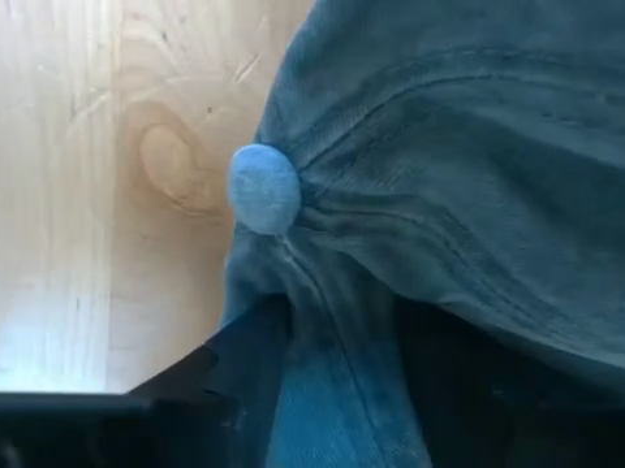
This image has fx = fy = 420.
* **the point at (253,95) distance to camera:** 0.078 metres
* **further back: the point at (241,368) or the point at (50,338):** the point at (50,338)
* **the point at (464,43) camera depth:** 0.072 metres
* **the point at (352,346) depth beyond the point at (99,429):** 0.065 metres
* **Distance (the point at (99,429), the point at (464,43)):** 0.075 metres
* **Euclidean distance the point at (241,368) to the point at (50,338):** 0.066 metres
